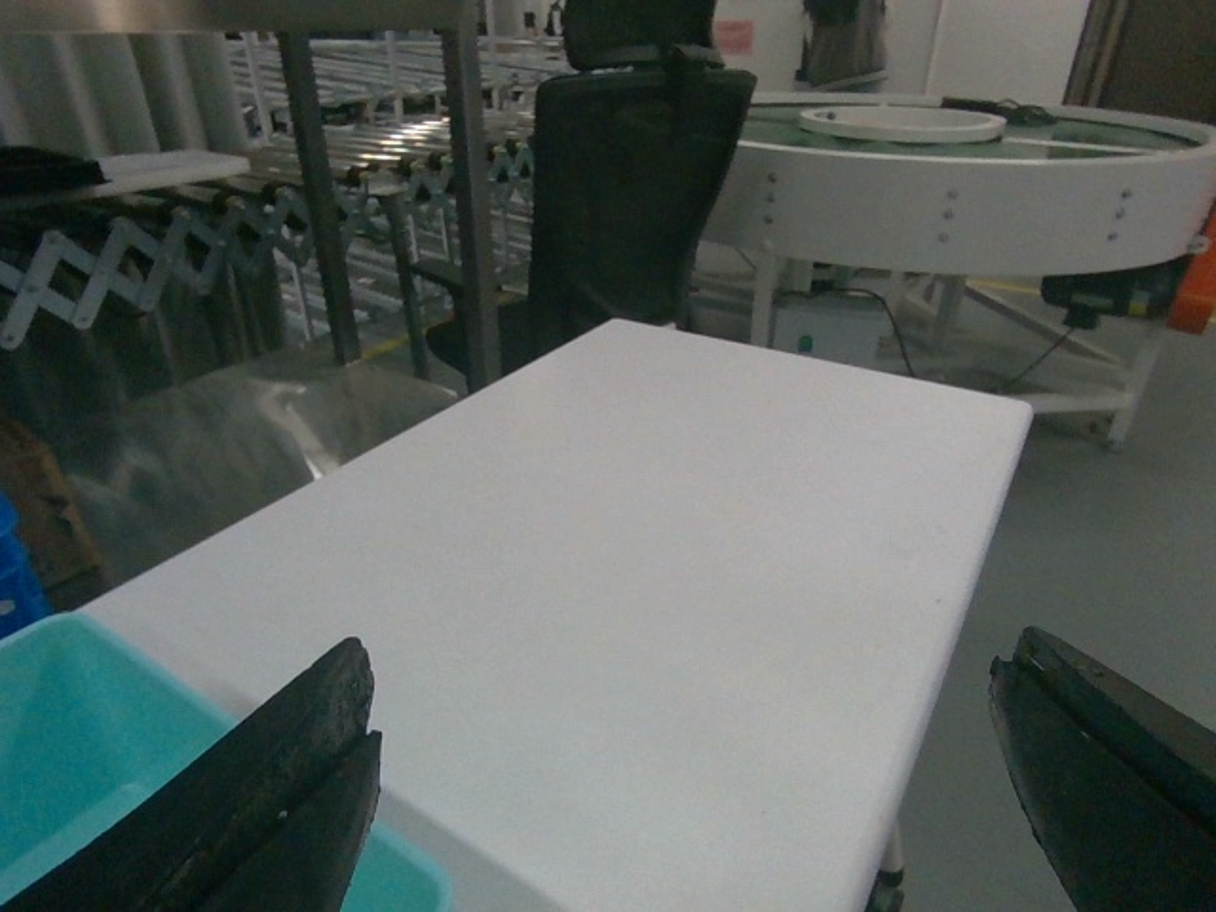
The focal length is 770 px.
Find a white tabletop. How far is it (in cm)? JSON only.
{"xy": [667, 551], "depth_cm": 55.9}
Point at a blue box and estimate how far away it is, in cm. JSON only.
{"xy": [113, 762], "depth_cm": 35.0}
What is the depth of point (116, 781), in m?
0.357
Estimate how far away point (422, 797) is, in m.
0.374
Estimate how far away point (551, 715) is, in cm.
42.0
